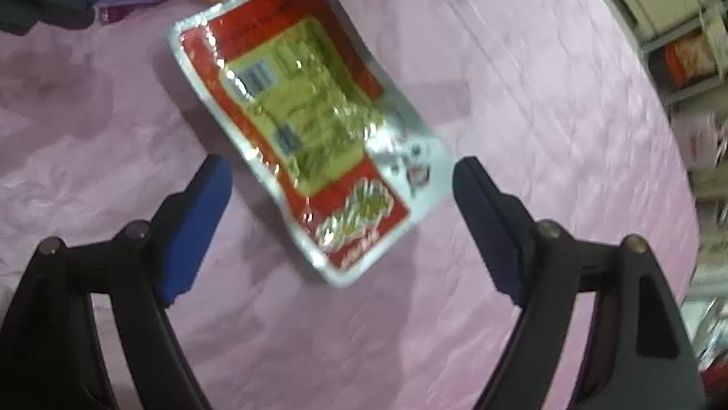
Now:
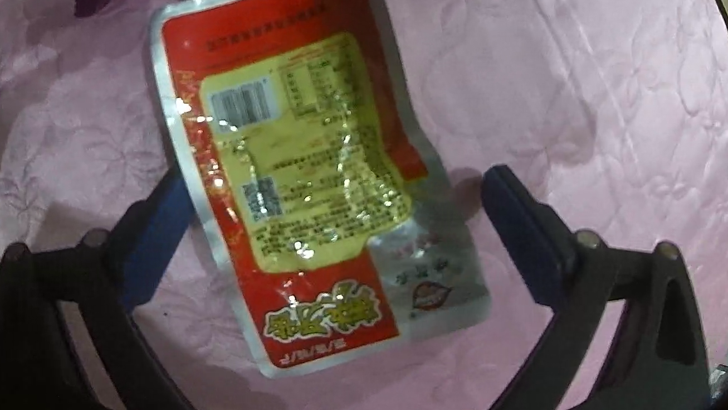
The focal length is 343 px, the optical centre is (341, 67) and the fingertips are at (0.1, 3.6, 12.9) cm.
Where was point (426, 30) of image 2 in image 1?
[373, 15]
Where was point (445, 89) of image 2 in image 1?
[392, 48]
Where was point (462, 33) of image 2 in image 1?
[395, 15]
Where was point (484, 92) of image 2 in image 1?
[418, 50]
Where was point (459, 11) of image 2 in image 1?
[391, 1]
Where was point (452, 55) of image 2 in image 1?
[392, 28]
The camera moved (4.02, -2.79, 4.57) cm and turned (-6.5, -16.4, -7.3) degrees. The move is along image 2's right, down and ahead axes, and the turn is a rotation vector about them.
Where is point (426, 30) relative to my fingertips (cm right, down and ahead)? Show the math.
Same point in image 1: (373, 15)
Lens distortion: small
Without the rotation = (373, 15) rotated by (6.5, 16.4, 7.3) degrees = (490, -20)
Disparity in x = 490 − 426 = 64 px
Pixels from centre = 490 − 341 = 149 px
Depth = (focal length × move right − pixels from centre × move ahead) / disparity = (343 × 4.02 − 149 × 4.57) / 64 = (1378.86 − 680.93) / 64 = 697.93 / 64 = 10.9 cm
Right of the camera = (x − centre x) × depth / focal length = (426 − 341) × 10.9 / 343 = 2.7 cm
Down from the camera = (y − centre y) × depth / focal length = (30 − 67) × 10.9 / 343 = -1.2 cm
Offset = (right, down, depth) − fingertips = (2.7, -1.2, 10.9) − (0.1, 3.6, 12.9) = (2.6, -4.8, -2.0) cm
Between the fingers? no
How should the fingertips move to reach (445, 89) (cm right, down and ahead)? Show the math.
Same point in image 1: (392, 48)
Lens distortion: small
Without the rotation = (392, 48) rotated by (6.5, 16.4, 7.3) degrees = (506, 19)
Disparity in y = 19 − 89 = -70 px
Pixels from centre = 19 − 67 = -48 px
Depth = (focal length × move down − pixels from centre × move ahead) / disparity = (343 × (-2.79) − (-48) × 4.57) / (-70) = (-956.97 − (-219.36)) / (-70) = -737.61 / (-70) = 10.5 cm
Right of the camera = (x − centre x) × depth / focal length = (445 − 341) × 10.5 / 343 = 3.2 cm
Down from the camera = (y − centre y) × depth / focal length = (89 − 67) × 10.5 / 343 = 0.7 cm
Offset = (right, down, depth) − fingertips = (3.2, 0.7, 10.5) − (0.1, 3.6, 12.9) = (3.1, -2.9, -2.4) cm
Between the fingers? no
